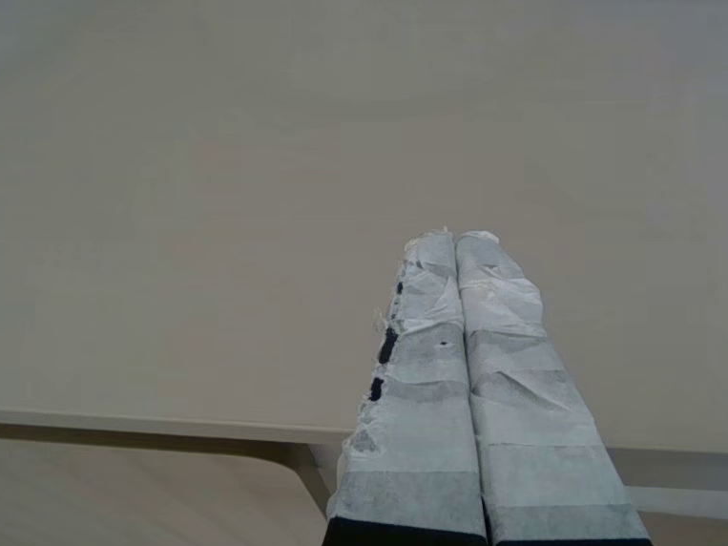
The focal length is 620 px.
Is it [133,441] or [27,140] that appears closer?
[133,441]

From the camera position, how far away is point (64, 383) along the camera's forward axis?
0.25 m

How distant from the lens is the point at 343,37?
0.36 meters

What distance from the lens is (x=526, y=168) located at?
0.30 metres

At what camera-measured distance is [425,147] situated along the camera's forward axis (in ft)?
1.01

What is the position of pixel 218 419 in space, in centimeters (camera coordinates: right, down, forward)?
(-5.5, 5.6, 23.9)

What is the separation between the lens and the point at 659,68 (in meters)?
0.33

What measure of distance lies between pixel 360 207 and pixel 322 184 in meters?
0.02

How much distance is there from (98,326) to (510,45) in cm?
25.7

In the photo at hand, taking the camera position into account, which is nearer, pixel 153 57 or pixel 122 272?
pixel 122 272

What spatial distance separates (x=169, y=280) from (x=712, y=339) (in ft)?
0.75

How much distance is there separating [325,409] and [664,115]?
0.737 feet

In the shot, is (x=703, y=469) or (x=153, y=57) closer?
(x=703, y=469)

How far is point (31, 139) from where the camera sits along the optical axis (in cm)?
33.3

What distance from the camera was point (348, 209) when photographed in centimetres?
29.1

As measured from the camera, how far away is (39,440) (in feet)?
0.81

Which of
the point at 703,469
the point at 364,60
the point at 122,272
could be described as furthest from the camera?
the point at 364,60

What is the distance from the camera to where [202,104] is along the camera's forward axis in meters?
0.34

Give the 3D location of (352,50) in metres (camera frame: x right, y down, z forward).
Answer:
(-0.006, -0.125, 0.352)

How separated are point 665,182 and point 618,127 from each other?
0.04 m

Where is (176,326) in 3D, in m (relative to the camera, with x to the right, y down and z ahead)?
(-0.078, 0.023, 0.264)

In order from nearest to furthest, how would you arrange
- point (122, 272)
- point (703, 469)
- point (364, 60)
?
point (703, 469) < point (122, 272) < point (364, 60)

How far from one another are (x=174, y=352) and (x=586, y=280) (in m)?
0.17
